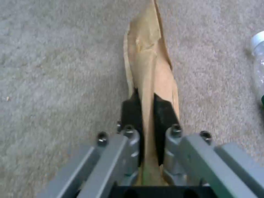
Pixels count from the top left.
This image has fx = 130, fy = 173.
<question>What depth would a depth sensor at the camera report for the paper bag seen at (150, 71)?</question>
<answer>around 125 mm</answer>
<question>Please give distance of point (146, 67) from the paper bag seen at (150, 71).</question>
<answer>around 5 mm</answer>
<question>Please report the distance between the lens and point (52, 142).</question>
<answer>around 137 mm</answer>
